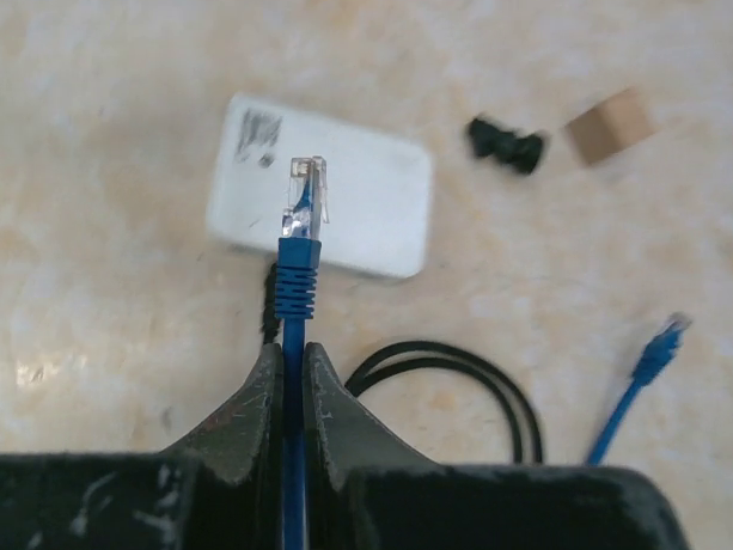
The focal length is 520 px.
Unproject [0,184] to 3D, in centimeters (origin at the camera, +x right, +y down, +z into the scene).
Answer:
(-15.8, -3.9, 20.7)

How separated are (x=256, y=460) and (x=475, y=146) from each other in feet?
0.85

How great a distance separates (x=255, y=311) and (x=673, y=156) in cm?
29.5

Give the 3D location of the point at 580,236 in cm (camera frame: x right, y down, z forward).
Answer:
(12.4, -2.3, 31.8)

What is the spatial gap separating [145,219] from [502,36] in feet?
0.79

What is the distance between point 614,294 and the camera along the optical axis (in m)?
0.32

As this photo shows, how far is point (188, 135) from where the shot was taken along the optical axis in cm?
24.2

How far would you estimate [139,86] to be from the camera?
0.779 feet

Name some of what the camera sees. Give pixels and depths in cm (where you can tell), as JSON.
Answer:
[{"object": "black cable", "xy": [438, 348]}, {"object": "flat white box", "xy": [372, 207], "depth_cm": 24.4}, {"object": "clear plug", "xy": [305, 197]}, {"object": "blue cable", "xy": [293, 305]}]

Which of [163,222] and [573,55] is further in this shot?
[573,55]

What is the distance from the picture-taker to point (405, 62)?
0.30 meters

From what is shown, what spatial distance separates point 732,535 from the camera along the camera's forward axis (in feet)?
1.04

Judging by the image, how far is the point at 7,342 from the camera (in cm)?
19.7

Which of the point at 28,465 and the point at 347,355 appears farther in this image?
the point at 347,355

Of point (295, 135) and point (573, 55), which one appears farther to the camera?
point (573, 55)

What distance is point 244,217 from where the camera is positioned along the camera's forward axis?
8.72 inches

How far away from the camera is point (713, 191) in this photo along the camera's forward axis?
1.202 feet

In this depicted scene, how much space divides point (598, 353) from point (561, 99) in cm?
15.5
